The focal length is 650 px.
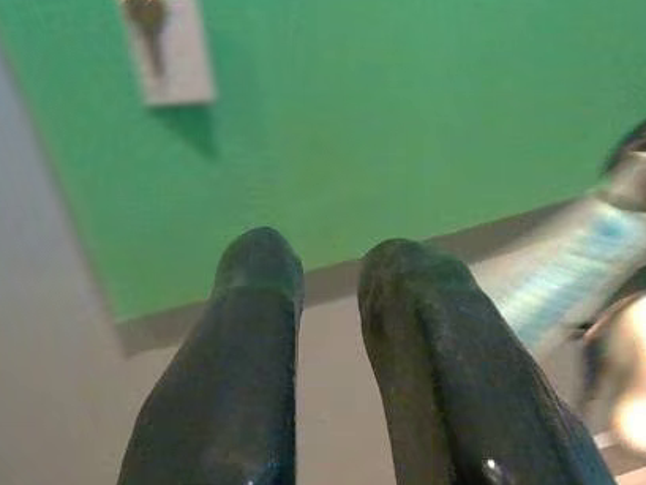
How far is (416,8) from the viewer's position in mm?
463

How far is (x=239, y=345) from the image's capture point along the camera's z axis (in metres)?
0.069

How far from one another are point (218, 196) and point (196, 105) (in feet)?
0.264

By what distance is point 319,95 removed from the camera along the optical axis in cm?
47.8

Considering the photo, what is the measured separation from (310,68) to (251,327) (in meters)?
0.414

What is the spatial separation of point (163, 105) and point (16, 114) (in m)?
0.101

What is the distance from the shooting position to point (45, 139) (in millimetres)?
444

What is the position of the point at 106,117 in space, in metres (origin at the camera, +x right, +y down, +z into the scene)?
(-0.152, -0.088, 0.442)

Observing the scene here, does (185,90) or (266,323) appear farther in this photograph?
(185,90)

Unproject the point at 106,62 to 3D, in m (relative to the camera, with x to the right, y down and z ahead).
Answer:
(-0.145, -0.121, 0.419)

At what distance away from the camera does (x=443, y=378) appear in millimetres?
66

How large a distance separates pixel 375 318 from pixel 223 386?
0.109 ft

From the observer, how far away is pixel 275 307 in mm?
78

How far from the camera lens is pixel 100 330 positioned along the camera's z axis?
568 millimetres

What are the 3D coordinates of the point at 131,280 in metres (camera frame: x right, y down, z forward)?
(-0.160, 0.031, 0.533)

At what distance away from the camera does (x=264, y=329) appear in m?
0.072

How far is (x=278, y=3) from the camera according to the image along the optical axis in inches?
16.89

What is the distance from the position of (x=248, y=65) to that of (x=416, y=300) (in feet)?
1.306

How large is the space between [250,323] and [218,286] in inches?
0.73

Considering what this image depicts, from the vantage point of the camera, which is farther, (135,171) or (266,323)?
(135,171)
